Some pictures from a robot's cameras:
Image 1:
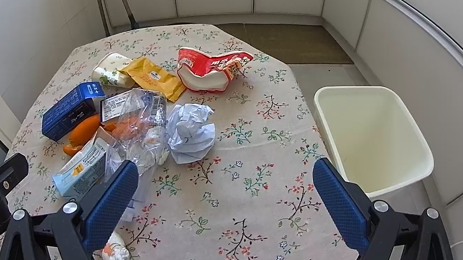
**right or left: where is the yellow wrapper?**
left

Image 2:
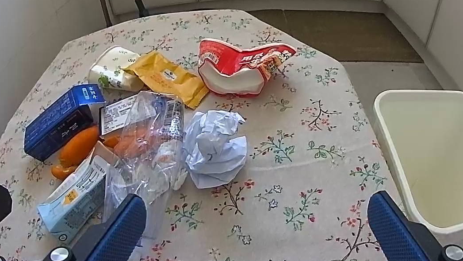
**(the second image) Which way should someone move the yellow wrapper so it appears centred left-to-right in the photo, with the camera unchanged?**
right

